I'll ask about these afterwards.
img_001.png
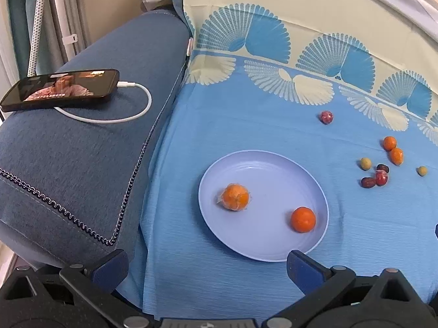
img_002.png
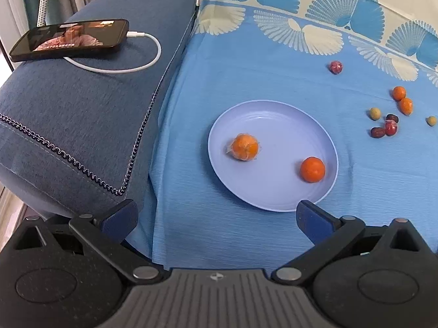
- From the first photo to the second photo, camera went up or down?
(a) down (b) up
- a
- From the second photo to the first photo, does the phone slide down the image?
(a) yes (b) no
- a
